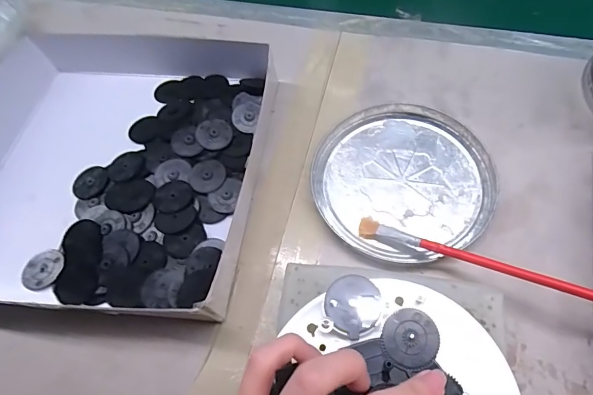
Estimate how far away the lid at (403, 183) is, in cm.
29.0
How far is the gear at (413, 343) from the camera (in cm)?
18.9
